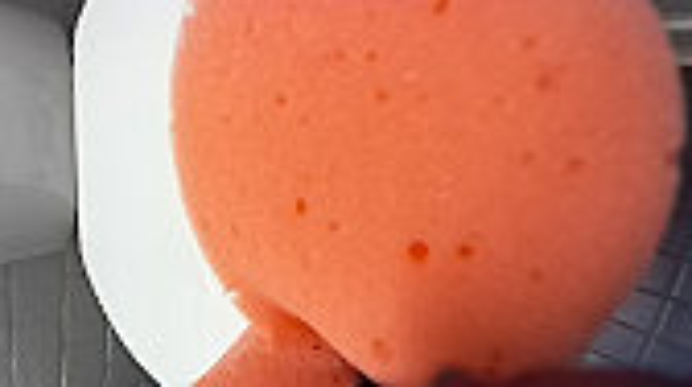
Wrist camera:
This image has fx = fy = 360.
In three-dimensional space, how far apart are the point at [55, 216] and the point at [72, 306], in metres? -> 0.319 metres
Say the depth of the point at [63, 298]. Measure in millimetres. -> 709 millimetres
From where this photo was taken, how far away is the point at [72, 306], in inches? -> 28.5 inches
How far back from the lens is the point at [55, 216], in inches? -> 20.1 inches
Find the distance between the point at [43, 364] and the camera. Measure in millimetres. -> 713 millimetres
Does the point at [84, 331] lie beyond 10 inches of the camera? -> yes
